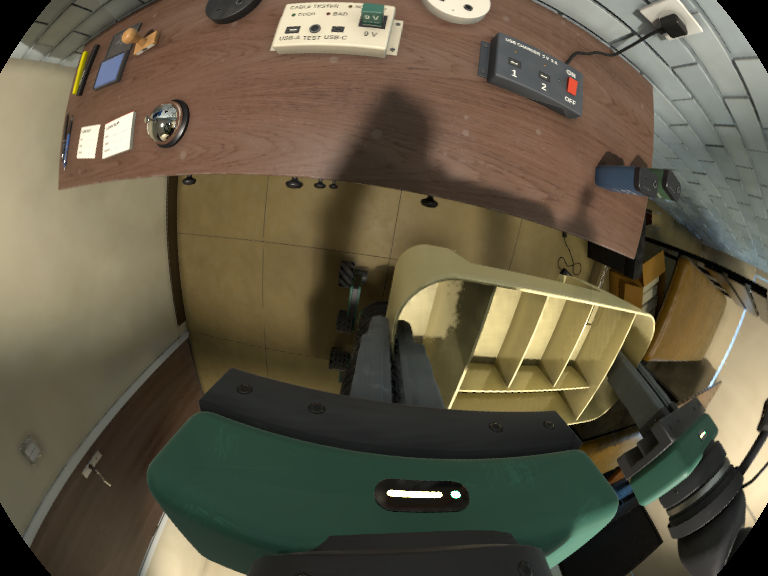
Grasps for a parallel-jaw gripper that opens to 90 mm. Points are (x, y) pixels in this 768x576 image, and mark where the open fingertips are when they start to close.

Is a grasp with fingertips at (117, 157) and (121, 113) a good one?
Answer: Yes

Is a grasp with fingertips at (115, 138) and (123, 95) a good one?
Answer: No

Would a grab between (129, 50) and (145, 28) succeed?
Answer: Yes

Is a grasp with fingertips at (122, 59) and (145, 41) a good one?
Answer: No

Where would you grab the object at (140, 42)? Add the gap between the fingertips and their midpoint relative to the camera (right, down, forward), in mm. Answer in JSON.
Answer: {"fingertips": [[125, 47], [148, 27]], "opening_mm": 63, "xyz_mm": [-439, -444, 154]}

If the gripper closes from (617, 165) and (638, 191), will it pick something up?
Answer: No

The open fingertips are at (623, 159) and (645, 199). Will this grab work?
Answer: Yes

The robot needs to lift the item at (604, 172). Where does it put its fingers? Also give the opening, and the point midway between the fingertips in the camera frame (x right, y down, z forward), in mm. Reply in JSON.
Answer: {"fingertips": [[634, 199], [636, 163]], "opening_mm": 61, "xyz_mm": [389, -165, 252]}

